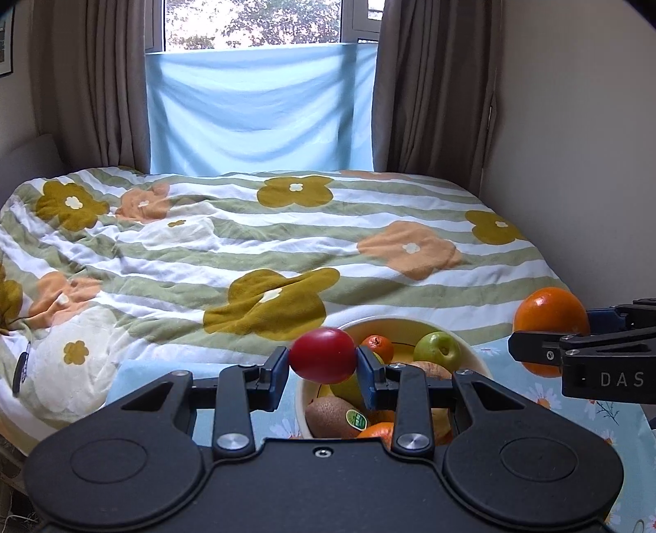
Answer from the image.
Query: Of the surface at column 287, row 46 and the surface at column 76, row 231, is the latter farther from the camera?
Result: No
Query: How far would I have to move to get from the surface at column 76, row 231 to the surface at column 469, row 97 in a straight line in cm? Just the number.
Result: 165.6
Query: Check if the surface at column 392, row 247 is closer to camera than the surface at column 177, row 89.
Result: Yes
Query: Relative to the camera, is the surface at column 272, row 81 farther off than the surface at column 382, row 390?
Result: Yes
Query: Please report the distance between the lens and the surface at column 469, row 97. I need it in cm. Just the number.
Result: 107.8
